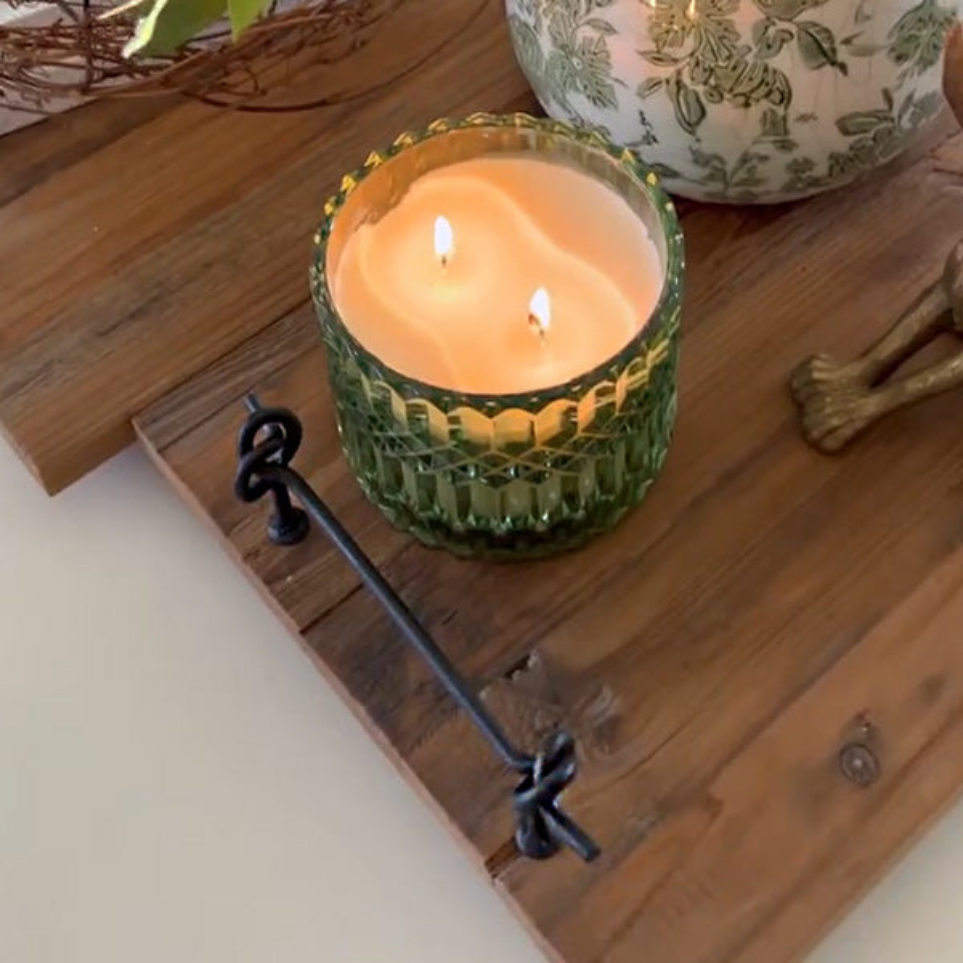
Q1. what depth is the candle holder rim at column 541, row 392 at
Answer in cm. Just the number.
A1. 63

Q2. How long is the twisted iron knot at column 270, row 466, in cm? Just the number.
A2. 4

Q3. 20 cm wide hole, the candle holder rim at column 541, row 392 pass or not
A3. yes

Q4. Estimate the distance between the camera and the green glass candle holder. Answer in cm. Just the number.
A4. 65

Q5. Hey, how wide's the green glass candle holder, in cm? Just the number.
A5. 10

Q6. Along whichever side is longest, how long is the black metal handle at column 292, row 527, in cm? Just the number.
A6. 16

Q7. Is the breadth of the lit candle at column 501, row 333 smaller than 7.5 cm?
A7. no

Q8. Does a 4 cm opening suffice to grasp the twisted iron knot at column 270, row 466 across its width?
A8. yes

